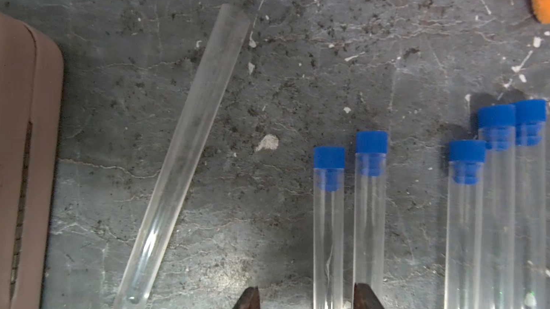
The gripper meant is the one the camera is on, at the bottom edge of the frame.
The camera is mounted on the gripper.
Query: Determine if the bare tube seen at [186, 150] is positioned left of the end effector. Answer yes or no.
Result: Yes.
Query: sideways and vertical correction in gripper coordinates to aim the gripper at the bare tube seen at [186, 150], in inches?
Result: Left 2.5 inches / up 1.3 inches.
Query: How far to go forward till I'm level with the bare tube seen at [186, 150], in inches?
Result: 2.3 inches.
